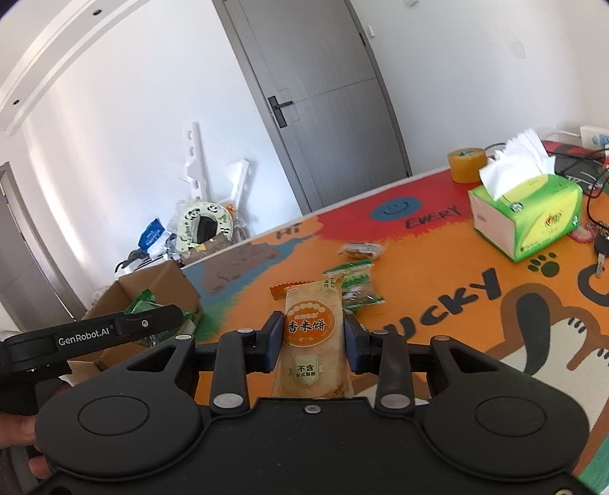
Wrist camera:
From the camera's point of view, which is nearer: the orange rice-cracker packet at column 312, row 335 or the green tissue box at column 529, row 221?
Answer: The orange rice-cracker packet.
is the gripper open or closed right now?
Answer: closed around a packet
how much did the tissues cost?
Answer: can't tell from the photo
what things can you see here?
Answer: a gripper, snack packets, tissues, a tape roll, a cardboard box, keys, cables, a colourful table and grey doors
